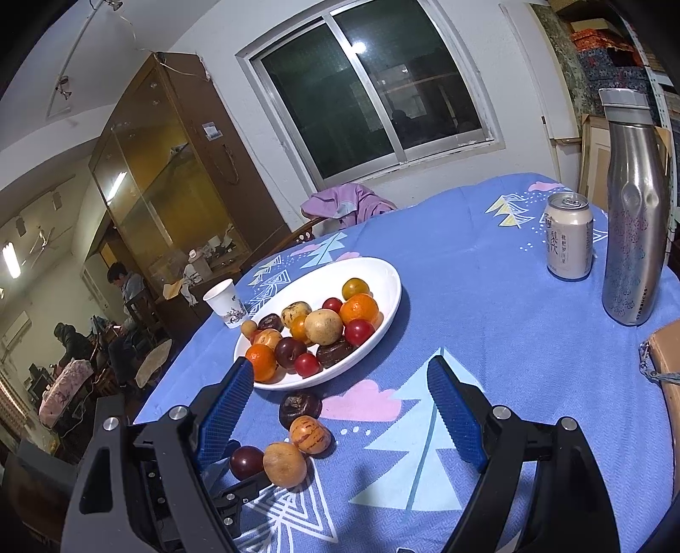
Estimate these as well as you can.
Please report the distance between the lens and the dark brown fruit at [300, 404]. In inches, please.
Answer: 9.6 in.
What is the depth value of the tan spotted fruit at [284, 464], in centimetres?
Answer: 17.6 cm.
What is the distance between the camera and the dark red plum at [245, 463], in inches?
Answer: 7.4 in.
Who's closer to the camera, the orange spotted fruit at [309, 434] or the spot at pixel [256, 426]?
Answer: The orange spotted fruit at [309, 434].
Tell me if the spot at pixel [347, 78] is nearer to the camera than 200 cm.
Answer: Yes.
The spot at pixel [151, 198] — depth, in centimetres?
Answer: 128.9 cm.
